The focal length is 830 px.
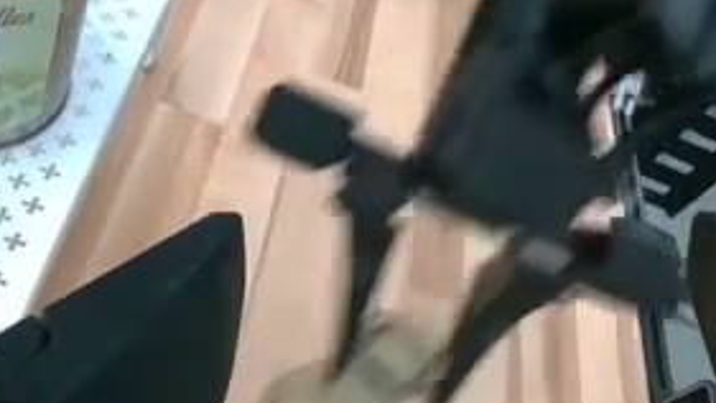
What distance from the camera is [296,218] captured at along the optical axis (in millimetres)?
545

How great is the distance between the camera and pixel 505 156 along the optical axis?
299 mm

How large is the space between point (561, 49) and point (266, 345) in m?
0.26

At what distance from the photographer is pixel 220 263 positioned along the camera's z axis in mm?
96

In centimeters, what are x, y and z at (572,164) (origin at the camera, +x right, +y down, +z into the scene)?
(7.9, -1.4, 30.0)

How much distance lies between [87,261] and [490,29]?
10.51 inches

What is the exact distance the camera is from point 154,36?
39.0 centimetres

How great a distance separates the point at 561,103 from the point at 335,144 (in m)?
0.09

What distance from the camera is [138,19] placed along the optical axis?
38.4 cm

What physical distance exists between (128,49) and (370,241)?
5.59 inches

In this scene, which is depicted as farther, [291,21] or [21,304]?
[291,21]

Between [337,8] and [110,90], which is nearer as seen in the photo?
[110,90]

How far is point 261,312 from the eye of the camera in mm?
492

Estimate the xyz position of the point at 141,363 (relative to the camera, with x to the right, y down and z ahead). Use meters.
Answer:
(-0.019, 0.014, 0.077)

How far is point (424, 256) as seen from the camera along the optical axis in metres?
0.57

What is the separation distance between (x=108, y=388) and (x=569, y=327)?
54.4 centimetres

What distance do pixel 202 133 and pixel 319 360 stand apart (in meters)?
0.17

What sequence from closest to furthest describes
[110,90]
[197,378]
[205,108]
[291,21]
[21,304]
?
1. [197,378]
2. [21,304]
3. [110,90]
4. [205,108]
5. [291,21]

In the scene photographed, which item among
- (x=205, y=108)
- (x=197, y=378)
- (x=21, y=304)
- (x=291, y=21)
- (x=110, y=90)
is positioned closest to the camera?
(x=197, y=378)

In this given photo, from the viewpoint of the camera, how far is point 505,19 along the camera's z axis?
12.33 inches

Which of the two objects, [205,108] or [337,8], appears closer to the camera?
[205,108]

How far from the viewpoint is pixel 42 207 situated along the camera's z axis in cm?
31.2

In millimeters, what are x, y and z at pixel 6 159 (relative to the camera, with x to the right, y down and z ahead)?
(-132, -17, 317)
